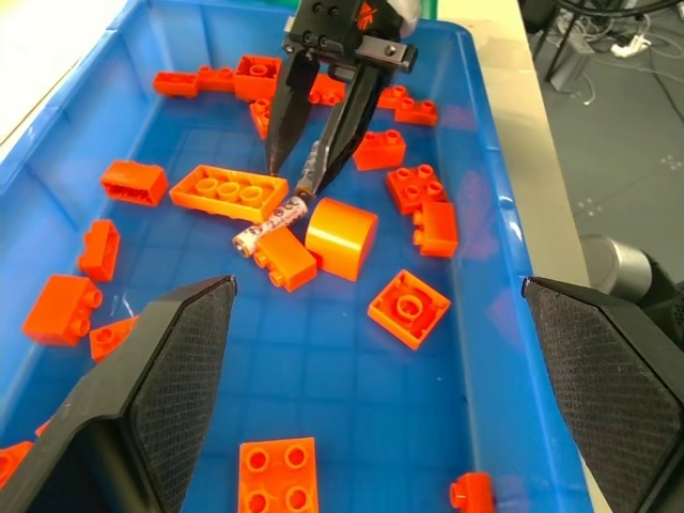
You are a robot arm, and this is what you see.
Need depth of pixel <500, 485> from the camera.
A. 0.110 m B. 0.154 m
B. 0.154 m
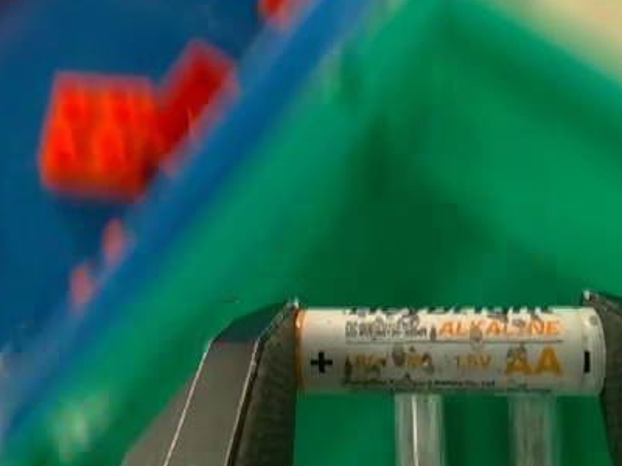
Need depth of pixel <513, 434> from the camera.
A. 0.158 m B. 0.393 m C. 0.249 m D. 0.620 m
A. 0.158 m
